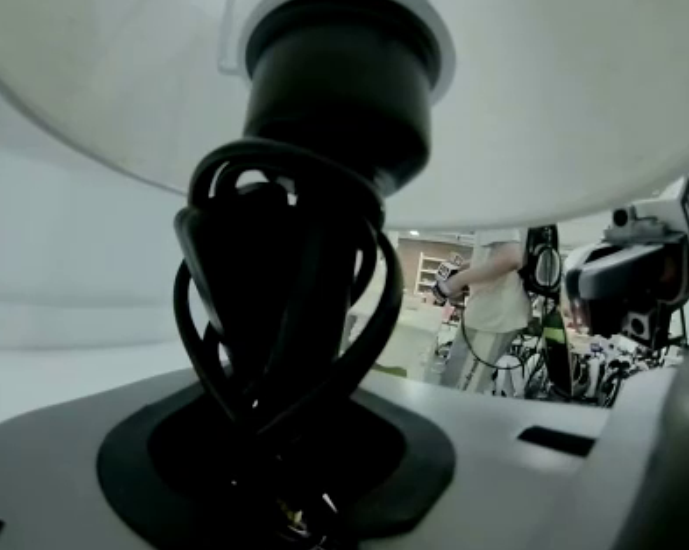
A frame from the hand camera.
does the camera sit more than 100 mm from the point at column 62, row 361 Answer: Yes.
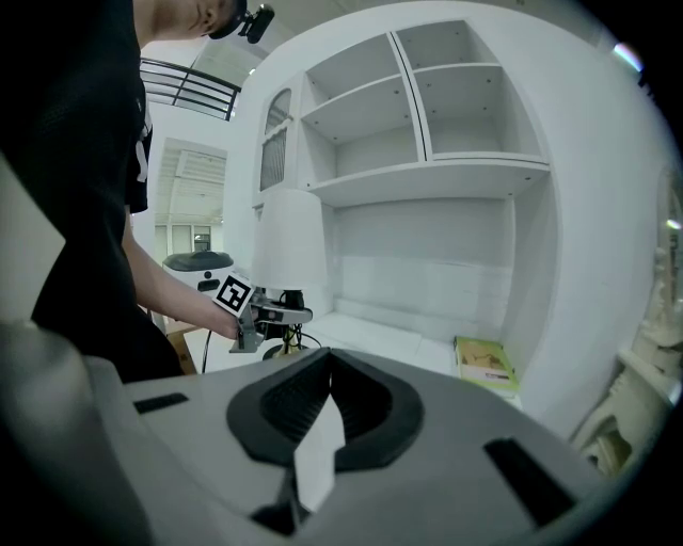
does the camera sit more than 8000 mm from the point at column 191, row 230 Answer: No.
